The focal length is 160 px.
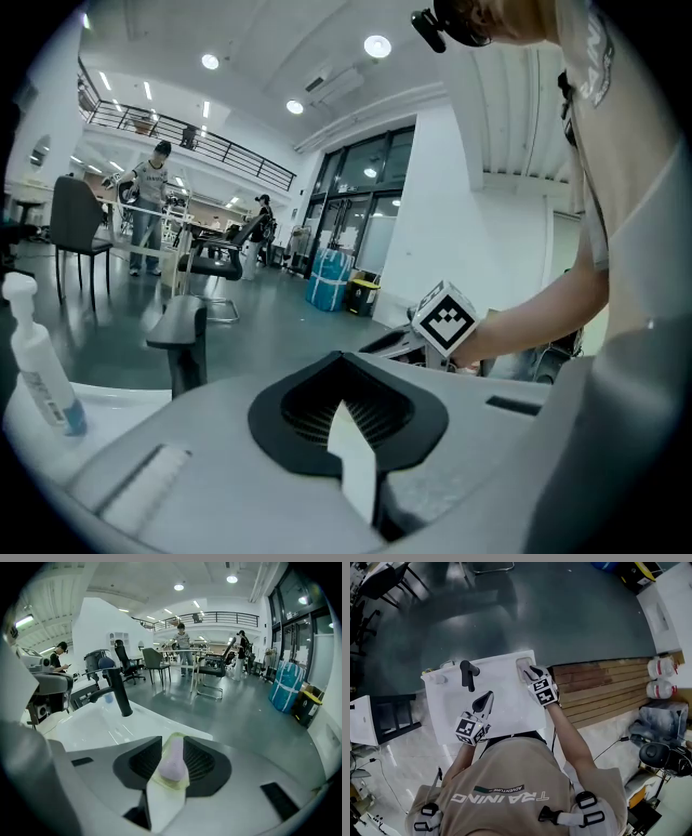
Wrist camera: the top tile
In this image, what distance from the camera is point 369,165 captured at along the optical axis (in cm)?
388.6

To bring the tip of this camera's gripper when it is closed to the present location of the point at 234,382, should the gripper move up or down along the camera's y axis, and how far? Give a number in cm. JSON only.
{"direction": "down", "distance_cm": 52.7}

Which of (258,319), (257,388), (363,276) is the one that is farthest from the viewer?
(363,276)

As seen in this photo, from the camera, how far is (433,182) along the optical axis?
237.8cm

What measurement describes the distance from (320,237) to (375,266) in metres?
2.124

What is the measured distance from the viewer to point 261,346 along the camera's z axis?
107.2 cm

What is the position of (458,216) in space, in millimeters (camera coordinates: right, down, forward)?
(1729, -865, 2086)

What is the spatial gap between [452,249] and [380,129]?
3.844 metres

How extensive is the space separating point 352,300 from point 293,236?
322.8cm

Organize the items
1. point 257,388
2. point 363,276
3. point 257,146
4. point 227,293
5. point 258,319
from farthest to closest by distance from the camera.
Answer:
point 257,146
point 363,276
point 227,293
point 258,319
point 257,388

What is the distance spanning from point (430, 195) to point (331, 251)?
6.296 feet

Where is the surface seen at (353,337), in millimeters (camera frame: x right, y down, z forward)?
(97, 724, 1733)

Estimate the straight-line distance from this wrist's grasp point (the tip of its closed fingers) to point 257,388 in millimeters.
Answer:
935

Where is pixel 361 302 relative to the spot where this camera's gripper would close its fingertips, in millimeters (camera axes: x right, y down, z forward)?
(267, 410, 2424)

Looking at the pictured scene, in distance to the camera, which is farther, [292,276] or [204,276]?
[292,276]

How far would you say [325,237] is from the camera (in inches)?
175.84

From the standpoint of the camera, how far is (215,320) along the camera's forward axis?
3.680ft

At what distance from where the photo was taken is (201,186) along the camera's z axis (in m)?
4.537

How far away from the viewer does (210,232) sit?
219.3cm

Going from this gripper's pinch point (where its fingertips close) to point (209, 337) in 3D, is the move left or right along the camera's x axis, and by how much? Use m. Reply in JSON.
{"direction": "left", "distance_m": 0.966}

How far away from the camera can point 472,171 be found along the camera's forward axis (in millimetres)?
1618

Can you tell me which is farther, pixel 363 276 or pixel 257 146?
pixel 257 146

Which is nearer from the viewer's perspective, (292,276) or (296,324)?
(296,324)

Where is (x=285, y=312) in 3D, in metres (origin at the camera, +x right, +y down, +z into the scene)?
(-0.712, 0.478, 1.896)

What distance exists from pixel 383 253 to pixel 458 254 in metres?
1.477

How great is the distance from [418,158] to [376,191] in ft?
3.717

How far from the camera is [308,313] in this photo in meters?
2.116
